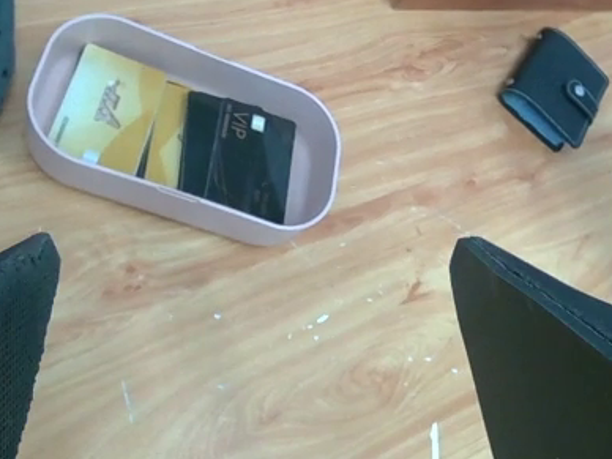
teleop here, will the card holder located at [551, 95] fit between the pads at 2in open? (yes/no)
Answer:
No
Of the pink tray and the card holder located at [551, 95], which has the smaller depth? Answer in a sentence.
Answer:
Between the pink tray and the card holder located at [551, 95], the one closer to the camera is the pink tray.
